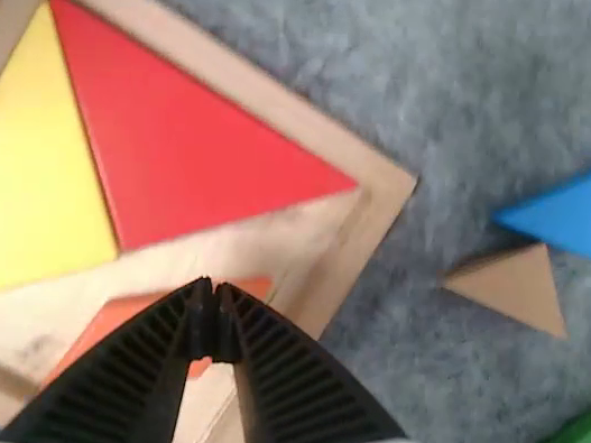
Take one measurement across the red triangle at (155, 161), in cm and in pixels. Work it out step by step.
Actual span ≈ 4.7 cm
Edge pixels: (114, 227), (204, 86)
Span in the image = √((204 − 114)² + (227 − 86)²) = 167 px
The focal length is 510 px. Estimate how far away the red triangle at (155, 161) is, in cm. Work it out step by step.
Distance = focal length × actual span / span in the image = 510 × 4.7 / 167 = 14.4 cm
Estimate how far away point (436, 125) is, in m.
0.16
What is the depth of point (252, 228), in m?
0.15
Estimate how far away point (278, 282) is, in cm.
15.6
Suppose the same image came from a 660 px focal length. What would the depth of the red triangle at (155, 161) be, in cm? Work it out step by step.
Distance = focal length × actual span / span in the image = 660 × 4.7 / 167 = 18.6 cm
